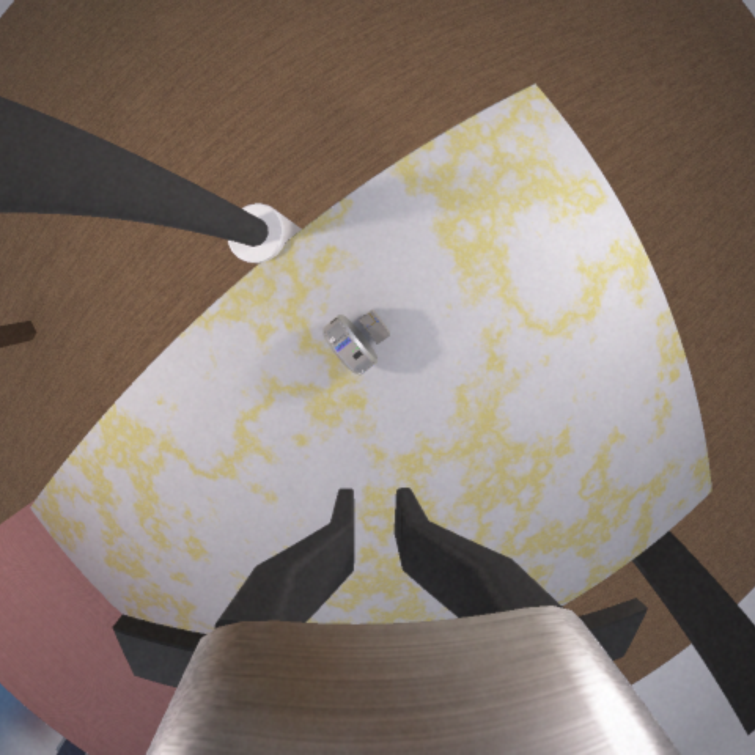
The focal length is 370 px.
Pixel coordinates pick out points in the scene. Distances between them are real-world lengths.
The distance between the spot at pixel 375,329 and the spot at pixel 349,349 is 4.9 cm.
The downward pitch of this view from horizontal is 77 deg.
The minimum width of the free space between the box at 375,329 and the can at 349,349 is 1.3 cm.
